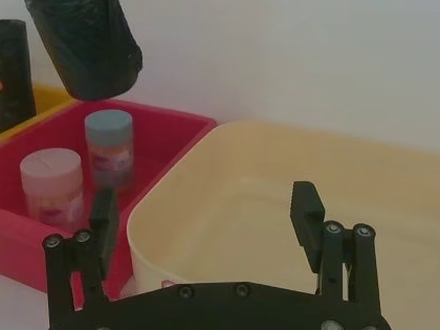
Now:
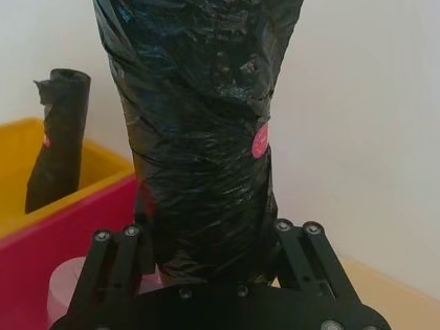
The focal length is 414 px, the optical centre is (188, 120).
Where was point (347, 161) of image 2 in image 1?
[246, 40]
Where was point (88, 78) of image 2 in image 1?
[23, 22]
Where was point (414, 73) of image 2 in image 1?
out of view
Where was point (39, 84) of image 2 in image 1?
out of view
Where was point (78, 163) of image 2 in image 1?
[32, 101]
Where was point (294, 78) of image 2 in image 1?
out of view
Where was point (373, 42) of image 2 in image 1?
out of view
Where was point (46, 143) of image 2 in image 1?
out of view
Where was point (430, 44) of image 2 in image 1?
out of view
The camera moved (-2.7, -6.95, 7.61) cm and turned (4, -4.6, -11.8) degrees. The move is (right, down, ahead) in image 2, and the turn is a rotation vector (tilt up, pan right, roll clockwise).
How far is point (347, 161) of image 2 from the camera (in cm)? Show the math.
Same point in image 1: (246, 40)
Lens distortion: small
Without the rotation = (246, 40) rotated by (-4, 4.6, 11.8) degrees = (292, 85)
Shift in y = 85 - 161 = -76 px
Pixels from centre = 85 - 120 = -35 px
Depth = (focal length × move down - pixels from centre × move ahead) / shift = (414 × (-6.95) - (-35) × 7.61) / (-76) = (-2877.3 - (-266.35)) / (-76) = -2610.95 / (-76) = 34.4 cm
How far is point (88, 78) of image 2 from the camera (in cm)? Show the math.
Same point in image 1: (23, 22)
Lens distortion: small
Without the rotation = (23, 22) rotated by (-4, 4.6, 11.8) degrees = (82, 27)
Shift in y = 27 - 78 = -51 px
Pixels from centre = 27 - 120 = -93 px
Depth = (focal length × move down - pixels from centre × move ahead) / shift = (414 × (-6.95) - (-93) × 7.61) / (-51) = (-2877.3 - (-707.73)) / (-51) = -2169.57 / (-51) = 42.5 cm
